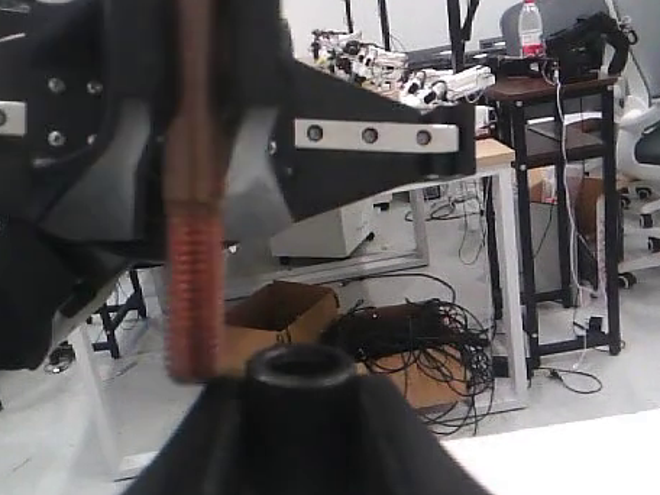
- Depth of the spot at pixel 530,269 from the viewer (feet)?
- 7.0ft
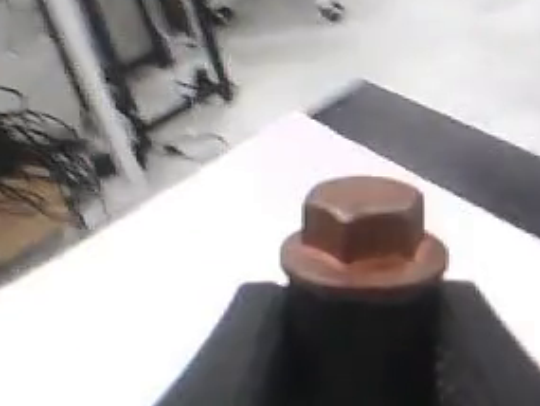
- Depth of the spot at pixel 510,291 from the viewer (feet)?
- 1.9ft
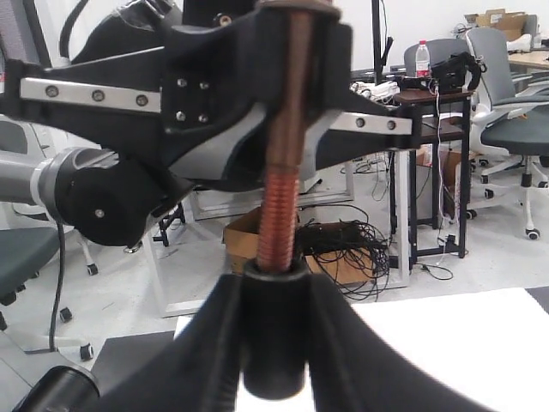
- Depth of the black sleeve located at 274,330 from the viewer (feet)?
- 0.3ft
